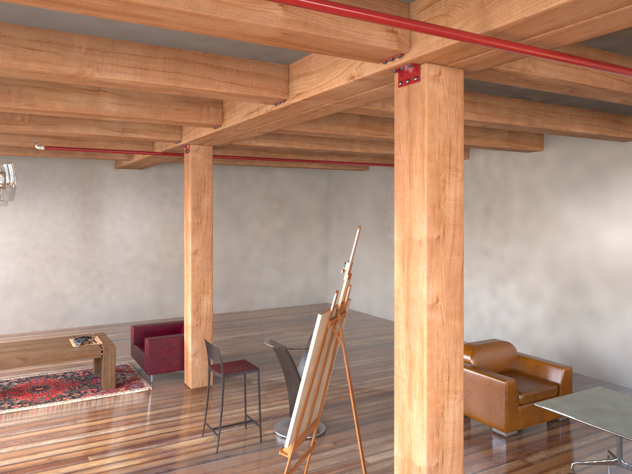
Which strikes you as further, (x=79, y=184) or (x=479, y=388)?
(x=79, y=184)

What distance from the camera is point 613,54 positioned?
12.9 ft

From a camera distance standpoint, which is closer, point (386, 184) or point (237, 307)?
point (386, 184)

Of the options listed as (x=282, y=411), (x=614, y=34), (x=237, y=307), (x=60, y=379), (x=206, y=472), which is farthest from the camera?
(x=237, y=307)

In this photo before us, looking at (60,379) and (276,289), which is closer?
(60,379)

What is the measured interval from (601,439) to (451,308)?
345 centimetres

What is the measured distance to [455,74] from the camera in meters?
3.17

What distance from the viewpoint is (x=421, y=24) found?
2.31 meters

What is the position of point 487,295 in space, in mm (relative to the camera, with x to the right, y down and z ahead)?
(2812, 1368, 8946)

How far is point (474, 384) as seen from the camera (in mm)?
5740

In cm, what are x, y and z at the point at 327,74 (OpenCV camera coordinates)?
(8, -94, 377)

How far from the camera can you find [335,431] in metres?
5.56

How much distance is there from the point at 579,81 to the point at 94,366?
6.78 m

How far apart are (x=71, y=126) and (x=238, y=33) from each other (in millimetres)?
4236

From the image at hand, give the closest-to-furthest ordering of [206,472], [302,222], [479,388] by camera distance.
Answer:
[206,472] → [479,388] → [302,222]

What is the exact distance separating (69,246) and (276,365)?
5.09 m

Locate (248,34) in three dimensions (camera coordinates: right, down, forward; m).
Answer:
(-0.34, -0.88, 2.71)

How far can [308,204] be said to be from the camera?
1308cm

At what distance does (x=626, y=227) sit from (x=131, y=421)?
637 centimetres

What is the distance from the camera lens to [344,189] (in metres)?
12.7

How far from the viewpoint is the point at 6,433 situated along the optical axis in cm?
552

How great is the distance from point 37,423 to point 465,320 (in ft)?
21.6

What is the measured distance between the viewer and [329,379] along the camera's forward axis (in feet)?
14.1
